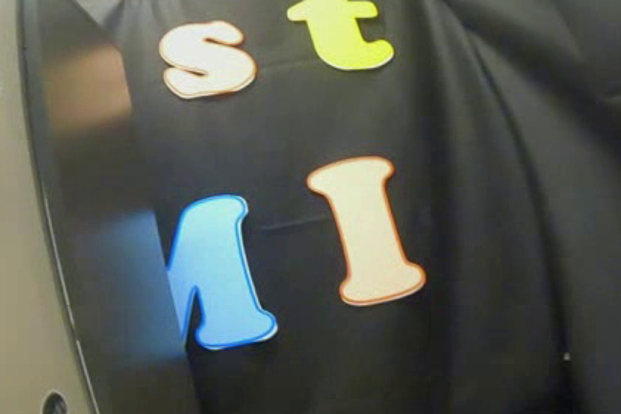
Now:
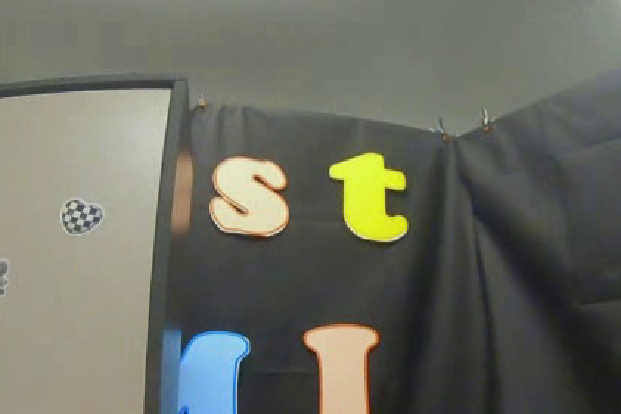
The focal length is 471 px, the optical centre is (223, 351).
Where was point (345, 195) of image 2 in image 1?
[313, 33]
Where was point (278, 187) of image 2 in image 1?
[234, 43]
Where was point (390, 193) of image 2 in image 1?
[362, 22]
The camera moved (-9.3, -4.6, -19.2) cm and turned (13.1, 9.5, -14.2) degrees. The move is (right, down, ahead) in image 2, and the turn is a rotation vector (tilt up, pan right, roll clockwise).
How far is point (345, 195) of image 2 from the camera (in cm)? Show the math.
Same point in image 1: (313, 33)
Lens distortion: too large to triangulate
Estimated depth ≈ 111.3 cm
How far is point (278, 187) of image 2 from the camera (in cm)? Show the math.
Same point in image 1: (234, 43)
Lens distortion: too large to triangulate
Estimated depth ≈ 110.5 cm
